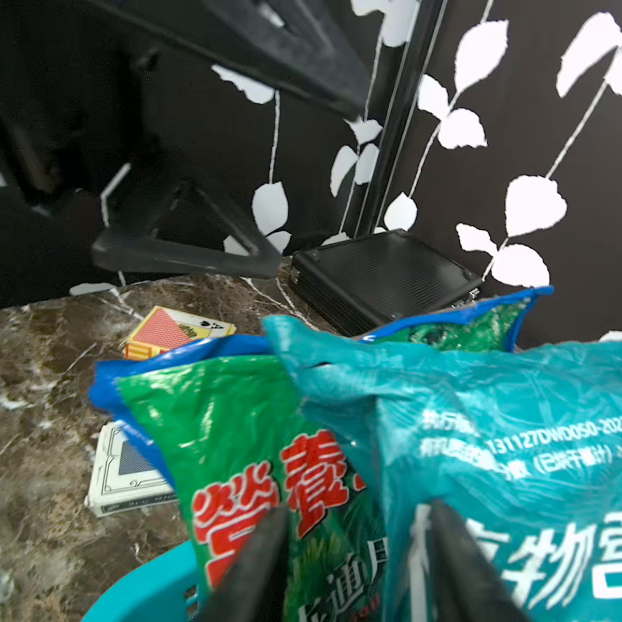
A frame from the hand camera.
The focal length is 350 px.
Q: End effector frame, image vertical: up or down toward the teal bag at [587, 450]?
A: Up
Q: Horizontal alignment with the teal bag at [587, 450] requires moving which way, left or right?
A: Right
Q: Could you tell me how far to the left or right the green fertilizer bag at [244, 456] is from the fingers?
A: Left 39mm
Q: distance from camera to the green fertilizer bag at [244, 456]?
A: 121mm
